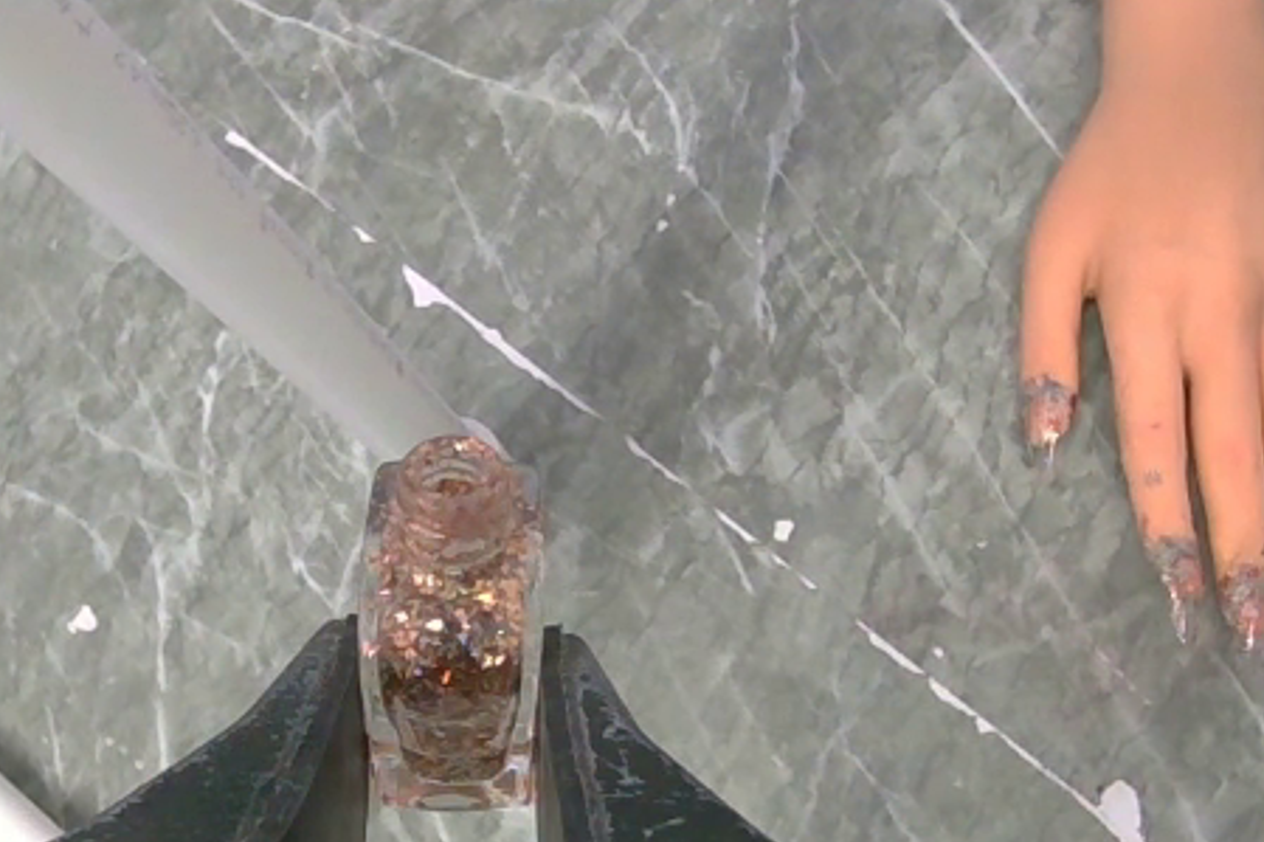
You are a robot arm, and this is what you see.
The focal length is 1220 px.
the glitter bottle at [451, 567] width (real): 18 millimetres
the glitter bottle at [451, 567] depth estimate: 134 millimetres
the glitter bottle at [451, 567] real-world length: 45 millimetres
